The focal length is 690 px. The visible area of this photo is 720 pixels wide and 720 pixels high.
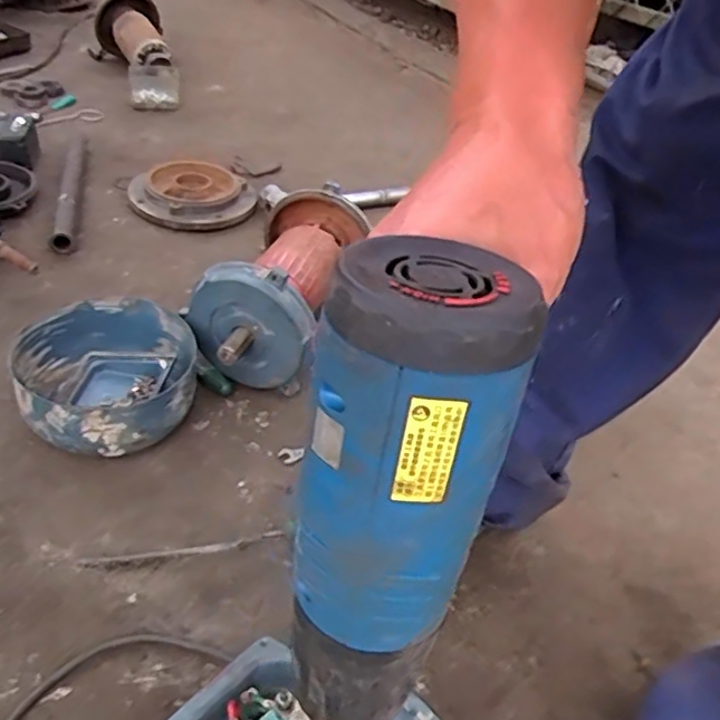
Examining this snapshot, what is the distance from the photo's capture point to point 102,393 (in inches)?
33.00

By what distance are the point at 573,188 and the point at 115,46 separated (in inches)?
70.33

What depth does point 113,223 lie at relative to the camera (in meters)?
1.23

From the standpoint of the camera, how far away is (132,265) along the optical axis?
1134 millimetres

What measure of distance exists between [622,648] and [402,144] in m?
1.29

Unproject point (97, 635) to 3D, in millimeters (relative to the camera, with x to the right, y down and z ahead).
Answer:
(-254, 266, 644)

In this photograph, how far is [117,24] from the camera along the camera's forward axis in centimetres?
171.5

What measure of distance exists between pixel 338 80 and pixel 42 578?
5.372 feet

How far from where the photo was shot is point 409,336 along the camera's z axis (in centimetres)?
20.3

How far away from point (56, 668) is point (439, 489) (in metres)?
0.55

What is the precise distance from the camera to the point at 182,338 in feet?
2.95

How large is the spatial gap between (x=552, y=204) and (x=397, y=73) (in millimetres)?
1885

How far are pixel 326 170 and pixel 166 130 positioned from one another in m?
0.38

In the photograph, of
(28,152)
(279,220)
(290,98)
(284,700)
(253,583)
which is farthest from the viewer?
(290,98)

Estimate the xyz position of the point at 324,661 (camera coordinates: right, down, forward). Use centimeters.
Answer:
(-1.5, 12.5, 28.5)

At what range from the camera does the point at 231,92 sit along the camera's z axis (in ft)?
5.96

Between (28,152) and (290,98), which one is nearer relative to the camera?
(28,152)

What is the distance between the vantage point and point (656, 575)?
0.80 m

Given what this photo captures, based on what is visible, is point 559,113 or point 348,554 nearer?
point 348,554

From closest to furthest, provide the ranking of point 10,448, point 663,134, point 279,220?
1. point 663,134
2. point 10,448
3. point 279,220

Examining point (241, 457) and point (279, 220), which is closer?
point (241, 457)

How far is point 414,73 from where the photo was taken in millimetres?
2012

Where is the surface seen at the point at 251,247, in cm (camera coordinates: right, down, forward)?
(-19.9, -20.6, 124.4)
